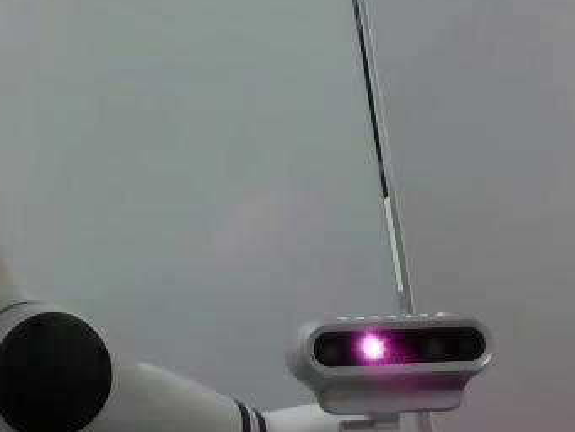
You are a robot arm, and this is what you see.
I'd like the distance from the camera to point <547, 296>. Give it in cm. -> 71.2
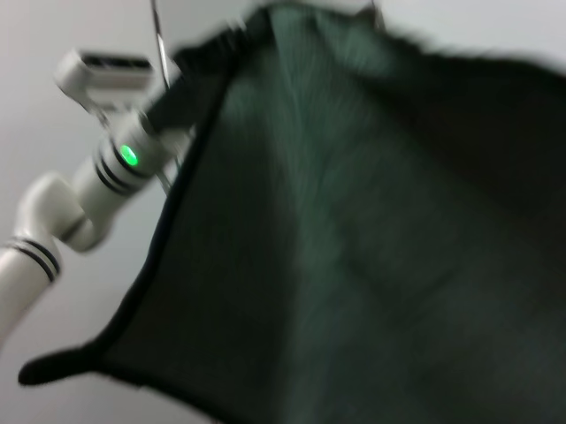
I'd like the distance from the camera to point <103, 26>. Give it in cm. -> 81.1
